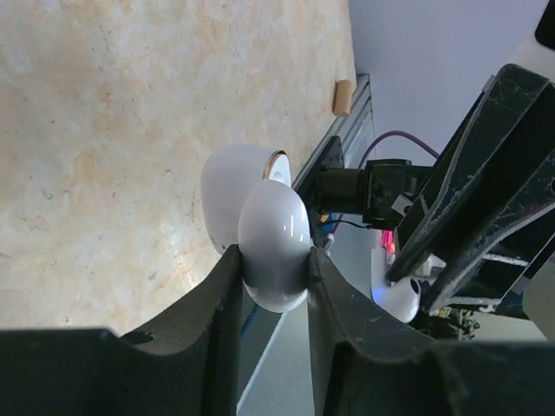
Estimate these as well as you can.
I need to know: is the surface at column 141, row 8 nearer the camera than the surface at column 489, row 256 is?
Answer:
no
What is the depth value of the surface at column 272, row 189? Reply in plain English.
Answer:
That's 13.2 cm.
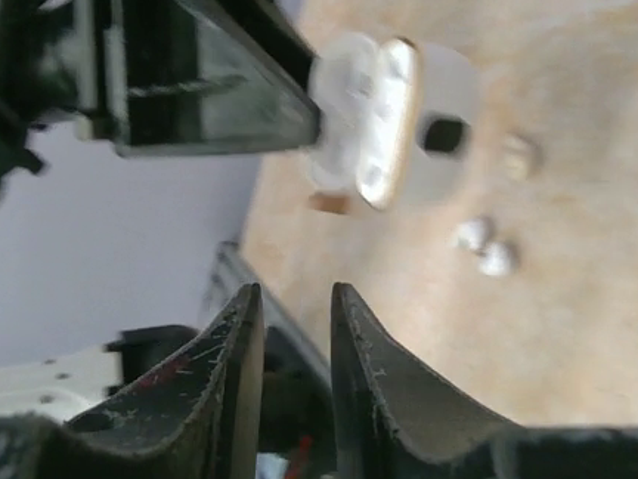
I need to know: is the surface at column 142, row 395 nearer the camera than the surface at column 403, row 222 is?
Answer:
yes
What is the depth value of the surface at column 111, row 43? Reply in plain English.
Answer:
That's 24.2 cm.
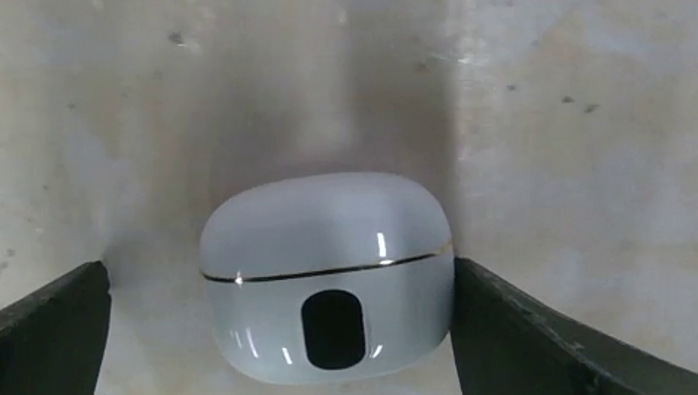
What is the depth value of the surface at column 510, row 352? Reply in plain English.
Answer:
That's 10.9 cm.
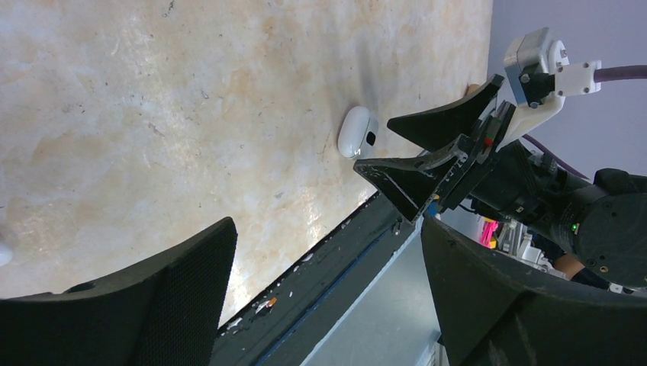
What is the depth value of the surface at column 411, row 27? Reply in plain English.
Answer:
That's 39.2 cm.
